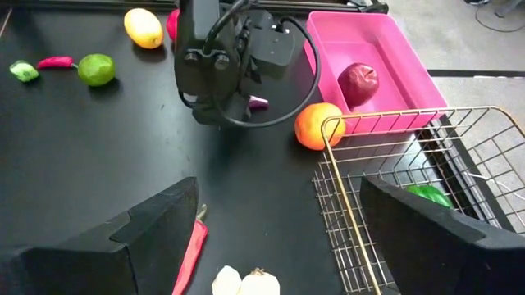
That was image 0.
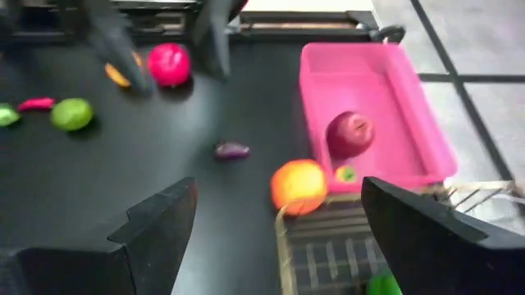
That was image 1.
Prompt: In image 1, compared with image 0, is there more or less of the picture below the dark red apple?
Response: Less

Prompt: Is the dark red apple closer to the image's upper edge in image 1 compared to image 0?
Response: No

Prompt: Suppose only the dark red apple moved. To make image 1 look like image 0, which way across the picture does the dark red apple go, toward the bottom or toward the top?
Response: Toward the top

